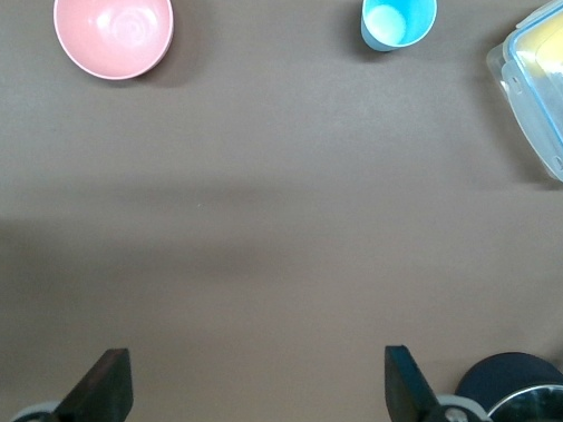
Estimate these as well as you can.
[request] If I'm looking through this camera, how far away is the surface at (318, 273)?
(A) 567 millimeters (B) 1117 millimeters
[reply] A
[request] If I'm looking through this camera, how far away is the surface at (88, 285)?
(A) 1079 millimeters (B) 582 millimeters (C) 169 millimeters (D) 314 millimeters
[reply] B
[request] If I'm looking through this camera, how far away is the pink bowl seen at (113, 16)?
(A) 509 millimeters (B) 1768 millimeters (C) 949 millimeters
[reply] A
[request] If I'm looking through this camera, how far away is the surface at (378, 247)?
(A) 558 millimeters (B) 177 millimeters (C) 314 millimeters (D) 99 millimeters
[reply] A
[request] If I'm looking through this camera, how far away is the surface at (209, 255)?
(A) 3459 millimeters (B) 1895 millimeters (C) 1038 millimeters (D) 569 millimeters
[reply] D
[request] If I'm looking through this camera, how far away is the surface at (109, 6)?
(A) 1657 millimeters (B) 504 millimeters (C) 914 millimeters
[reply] B
